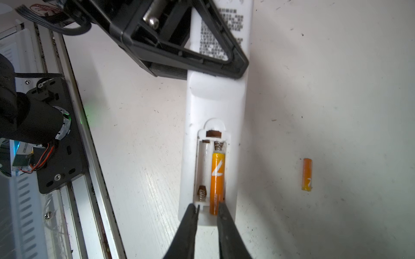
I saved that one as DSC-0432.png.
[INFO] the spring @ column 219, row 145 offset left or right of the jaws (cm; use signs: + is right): +1
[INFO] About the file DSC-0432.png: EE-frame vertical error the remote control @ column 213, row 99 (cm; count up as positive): +6
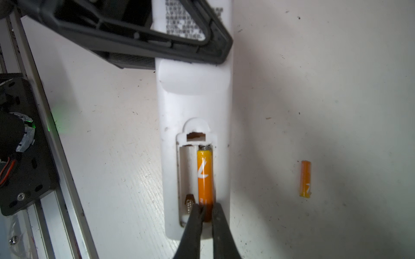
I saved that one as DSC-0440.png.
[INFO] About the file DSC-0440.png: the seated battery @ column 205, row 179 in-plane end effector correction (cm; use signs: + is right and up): (+0, +2)
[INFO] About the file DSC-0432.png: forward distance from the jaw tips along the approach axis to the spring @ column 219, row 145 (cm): 4
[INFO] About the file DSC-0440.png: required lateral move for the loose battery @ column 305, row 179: right
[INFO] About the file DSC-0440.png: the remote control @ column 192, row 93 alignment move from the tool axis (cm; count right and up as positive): (-1, +6)
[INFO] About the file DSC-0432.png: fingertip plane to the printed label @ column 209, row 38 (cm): 6
